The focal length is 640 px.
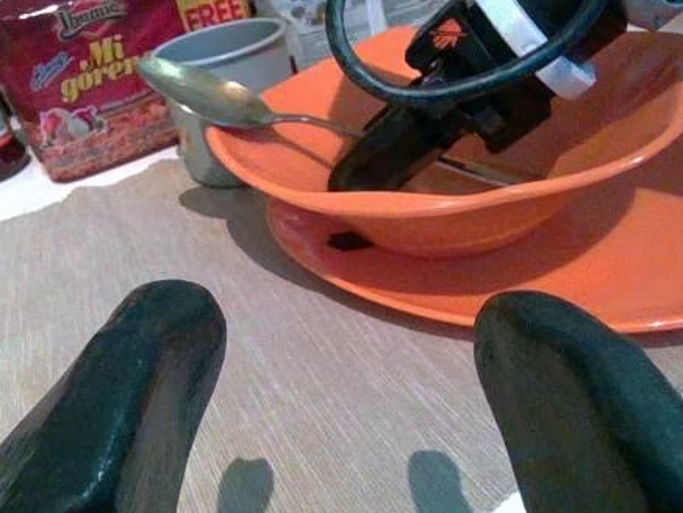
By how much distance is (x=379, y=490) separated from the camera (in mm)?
193

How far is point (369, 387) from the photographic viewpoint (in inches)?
8.97

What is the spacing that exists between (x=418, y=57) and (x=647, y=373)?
0.210 m

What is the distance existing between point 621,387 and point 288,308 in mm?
208

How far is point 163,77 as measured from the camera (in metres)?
0.278

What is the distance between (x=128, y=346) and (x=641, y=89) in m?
0.261

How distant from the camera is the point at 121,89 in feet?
1.410

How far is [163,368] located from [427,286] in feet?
0.623

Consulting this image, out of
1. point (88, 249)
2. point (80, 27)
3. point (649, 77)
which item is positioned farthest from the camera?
point (80, 27)

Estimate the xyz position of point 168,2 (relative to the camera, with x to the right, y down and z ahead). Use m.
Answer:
(-0.118, -0.173, 0.423)

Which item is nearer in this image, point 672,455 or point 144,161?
point 672,455

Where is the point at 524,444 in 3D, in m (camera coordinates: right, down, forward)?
(0.026, 0.027, 0.093)

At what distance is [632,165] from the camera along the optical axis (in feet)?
0.677

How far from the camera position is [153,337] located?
0.079m

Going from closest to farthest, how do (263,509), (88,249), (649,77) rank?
(263,509)
(649,77)
(88,249)

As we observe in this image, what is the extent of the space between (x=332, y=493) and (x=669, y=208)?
7.31 inches

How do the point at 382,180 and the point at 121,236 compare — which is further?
the point at 121,236

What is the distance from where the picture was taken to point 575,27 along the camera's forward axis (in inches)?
8.17

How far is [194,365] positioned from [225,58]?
27.8 cm

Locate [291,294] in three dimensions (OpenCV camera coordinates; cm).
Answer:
(-2.2, 1.7, 28.1)

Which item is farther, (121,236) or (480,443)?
(121,236)

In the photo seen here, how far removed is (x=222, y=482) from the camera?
0.203m

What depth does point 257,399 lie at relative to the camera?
0.231 metres
